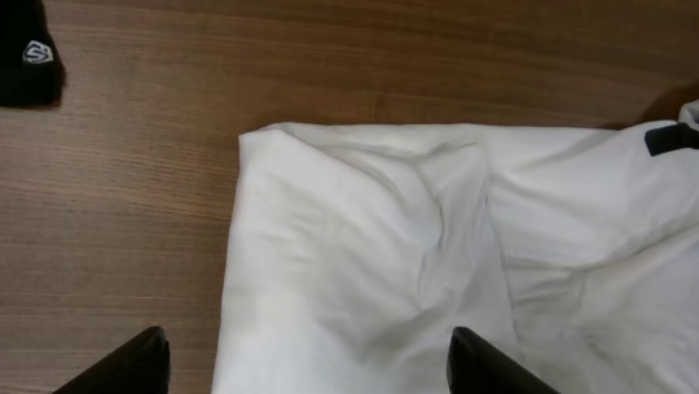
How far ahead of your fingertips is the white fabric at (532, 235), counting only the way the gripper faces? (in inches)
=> It's 7.9 in.
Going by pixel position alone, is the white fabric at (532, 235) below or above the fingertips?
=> In the picture, the white fabric at (532, 235) is above the fingertips.
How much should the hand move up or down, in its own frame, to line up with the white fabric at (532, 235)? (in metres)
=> Move the gripper 0.090 m down.
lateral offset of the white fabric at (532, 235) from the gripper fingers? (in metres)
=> Just about 0.166 m right.
